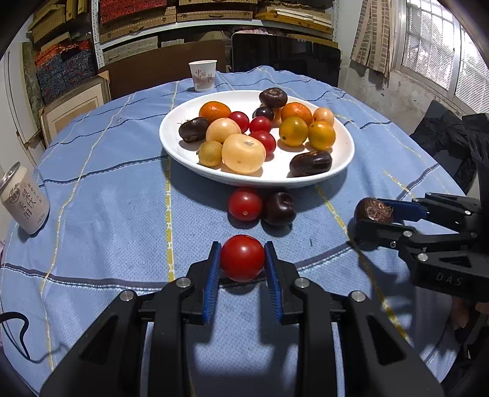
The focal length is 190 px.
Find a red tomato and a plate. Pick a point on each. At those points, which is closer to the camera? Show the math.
Red tomato: at (242, 257), depth ~ 10.5 cm
Plate: at (342, 159), depth ~ 18.5 cm
Comparison: 10.5 < 18.5
Closer to the camera: red tomato
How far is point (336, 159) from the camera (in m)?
0.200
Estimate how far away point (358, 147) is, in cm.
23.9
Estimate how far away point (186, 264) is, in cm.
13.6
